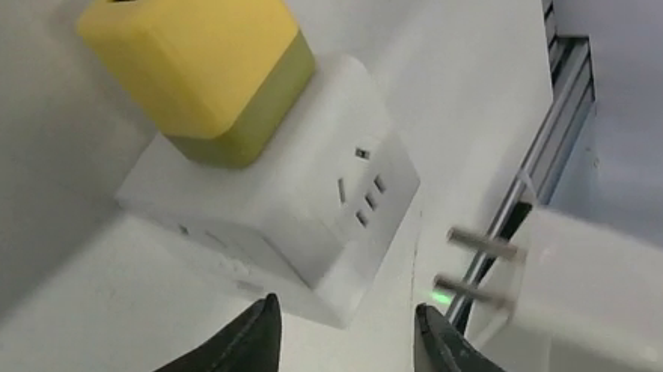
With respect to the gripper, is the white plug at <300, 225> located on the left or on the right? Left.
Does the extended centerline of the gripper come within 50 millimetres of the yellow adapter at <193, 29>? No.
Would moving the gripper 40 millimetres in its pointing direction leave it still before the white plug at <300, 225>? No.
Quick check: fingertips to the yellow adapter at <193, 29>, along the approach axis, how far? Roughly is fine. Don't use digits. Thirty-four millimetres.
